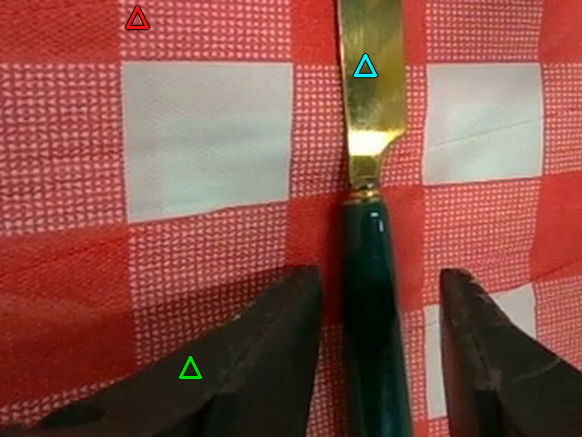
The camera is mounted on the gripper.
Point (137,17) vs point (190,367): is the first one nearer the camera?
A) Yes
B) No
B)
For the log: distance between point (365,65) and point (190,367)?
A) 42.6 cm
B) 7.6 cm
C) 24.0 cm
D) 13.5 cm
B)
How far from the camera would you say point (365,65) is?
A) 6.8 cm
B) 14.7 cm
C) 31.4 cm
B)
